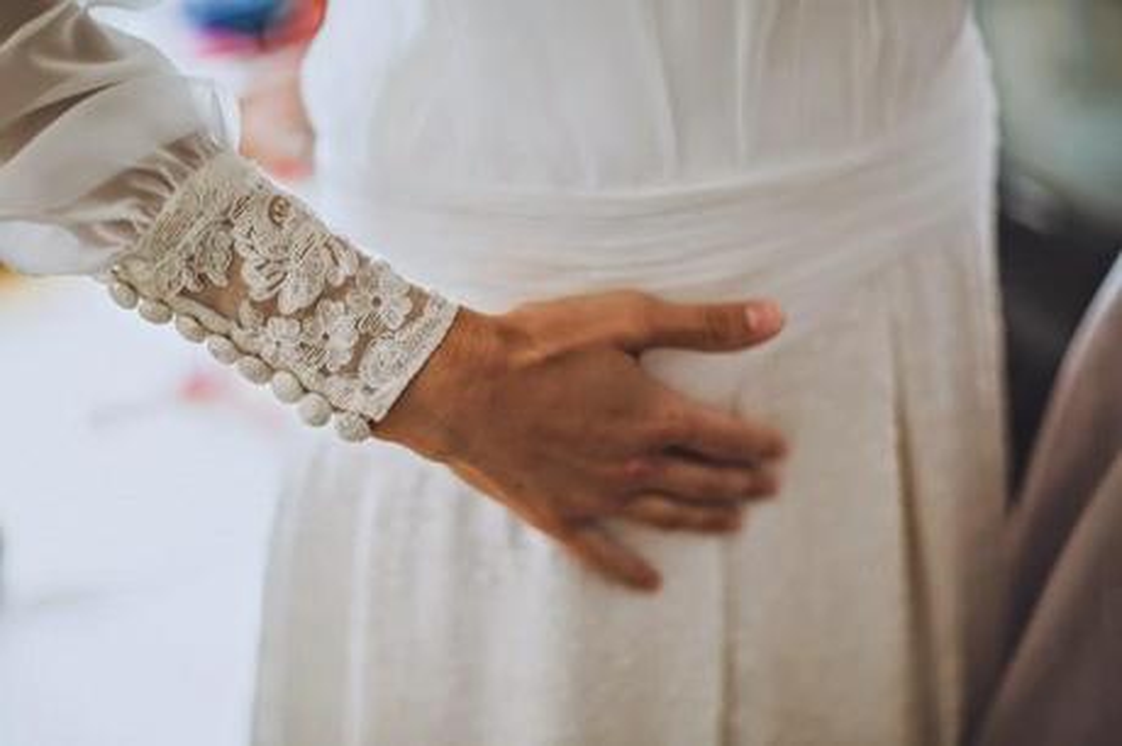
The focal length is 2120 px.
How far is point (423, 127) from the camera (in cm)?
92.2
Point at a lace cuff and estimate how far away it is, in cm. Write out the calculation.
Location: (281, 298)
Edges: (154, 223), (413, 374)
Size in pixels = sqrt((413 - 154)**2 + (374 - 223)**2) = 300 px
True size ~ 12.1 cm
Depth = focal length * true size / size in pixels = 2120 * 12.1 / 300 = 85.5 cm
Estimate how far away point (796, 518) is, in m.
0.954
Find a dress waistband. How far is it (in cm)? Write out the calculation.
Location: (703, 220)
Edges: (367, 245), (991, 176)
Size in pixels = sqrt((991 - 367)**2 + (245 - 176)**2) = 628 px
True size ~ 27.5 cm
Depth = focal length * true size / size in pixels = 2120 * 27.5 / 628 = 92.8 cm
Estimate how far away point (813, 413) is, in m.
0.948
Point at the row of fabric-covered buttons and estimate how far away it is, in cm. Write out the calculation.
Location: (245, 364)
Edges: (110, 284), (367, 437)
Size in pixels = sqrt((367 - 110)**2 + (437 - 284)**2) = 299 px
True size ~ 12.2 cm
Depth = focal length * true size / size in pixels = 2120 * 12.2 / 299 = 86.5 cm
